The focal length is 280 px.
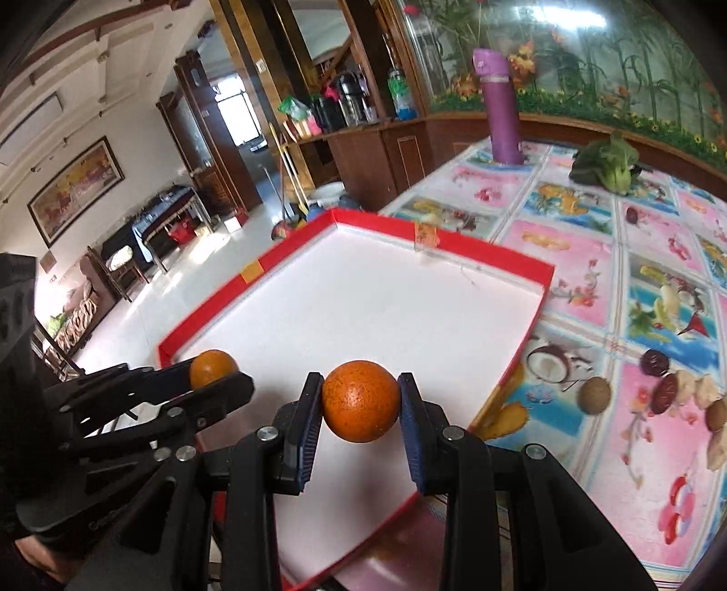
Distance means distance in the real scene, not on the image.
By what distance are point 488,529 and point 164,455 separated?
10.1 cm

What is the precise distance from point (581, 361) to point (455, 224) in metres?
0.212

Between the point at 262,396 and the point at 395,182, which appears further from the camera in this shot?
the point at 395,182

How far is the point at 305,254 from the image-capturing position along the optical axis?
1.040 ft

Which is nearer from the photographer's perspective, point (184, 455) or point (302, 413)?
point (184, 455)

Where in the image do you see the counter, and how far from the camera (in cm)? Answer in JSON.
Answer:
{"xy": [586, 267], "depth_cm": 19.8}

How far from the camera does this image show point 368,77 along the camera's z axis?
45.19 inches

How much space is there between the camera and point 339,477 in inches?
5.29

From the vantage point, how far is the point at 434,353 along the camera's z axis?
0.585ft

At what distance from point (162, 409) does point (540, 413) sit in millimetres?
200

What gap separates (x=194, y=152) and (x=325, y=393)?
4.929m

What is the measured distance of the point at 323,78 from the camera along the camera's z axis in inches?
59.34

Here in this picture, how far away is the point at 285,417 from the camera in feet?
0.294

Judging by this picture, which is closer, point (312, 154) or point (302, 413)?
point (302, 413)

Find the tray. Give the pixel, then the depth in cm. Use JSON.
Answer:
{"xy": [477, 252], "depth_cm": 21.7}

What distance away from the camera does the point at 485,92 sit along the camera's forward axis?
346 millimetres

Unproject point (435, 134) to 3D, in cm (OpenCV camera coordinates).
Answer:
(38.8, -89.2, 120.8)

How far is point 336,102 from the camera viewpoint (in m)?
1.362

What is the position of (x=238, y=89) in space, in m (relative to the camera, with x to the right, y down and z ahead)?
(-2.289, -4.102, 3.713)
